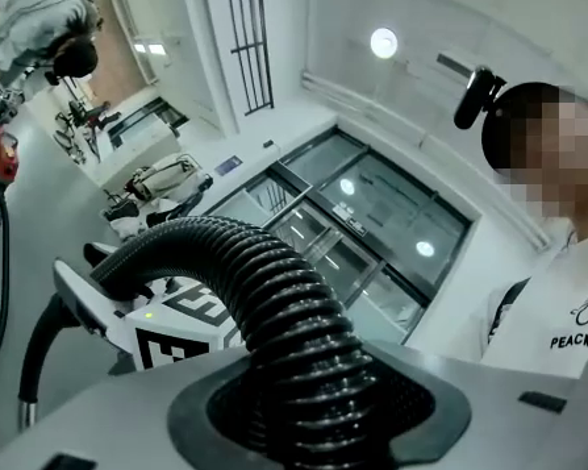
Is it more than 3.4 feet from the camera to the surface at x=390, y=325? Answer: yes
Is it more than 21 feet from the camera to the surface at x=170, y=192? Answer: no
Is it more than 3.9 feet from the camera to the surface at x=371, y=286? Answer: yes
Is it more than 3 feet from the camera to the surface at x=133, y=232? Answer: yes
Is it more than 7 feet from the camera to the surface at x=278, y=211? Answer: yes
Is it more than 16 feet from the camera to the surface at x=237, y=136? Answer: no
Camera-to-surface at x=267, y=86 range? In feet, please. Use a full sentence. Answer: The surface at x=267, y=86 has a depth from the camera of 12.2 feet.
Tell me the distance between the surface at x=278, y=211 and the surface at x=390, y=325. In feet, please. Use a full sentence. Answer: The estimated distance from the surface at x=390, y=325 to the surface at x=278, y=211 is 8.3 feet.
